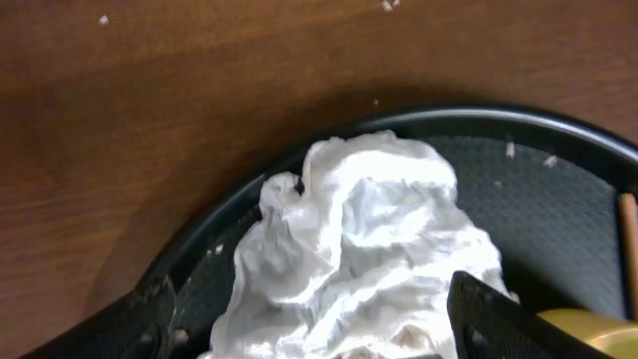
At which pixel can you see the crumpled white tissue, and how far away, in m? 361,233, 0.143 m
